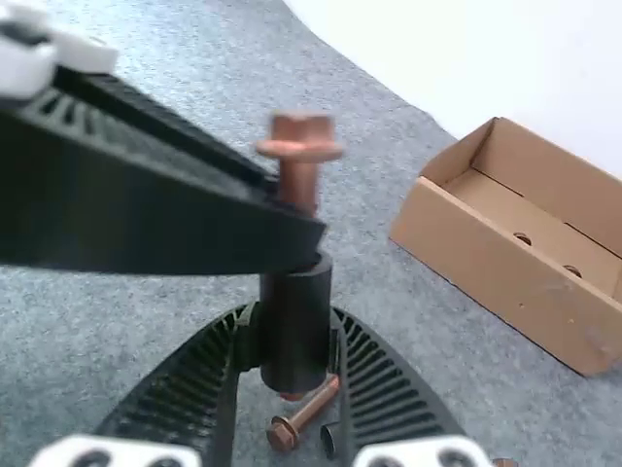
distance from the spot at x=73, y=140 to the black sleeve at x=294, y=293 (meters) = 0.064
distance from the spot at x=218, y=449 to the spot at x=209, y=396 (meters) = 0.011
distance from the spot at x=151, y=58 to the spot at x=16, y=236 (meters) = 0.508
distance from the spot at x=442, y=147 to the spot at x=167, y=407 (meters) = 0.487
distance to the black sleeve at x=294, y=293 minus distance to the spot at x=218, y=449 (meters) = 0.029
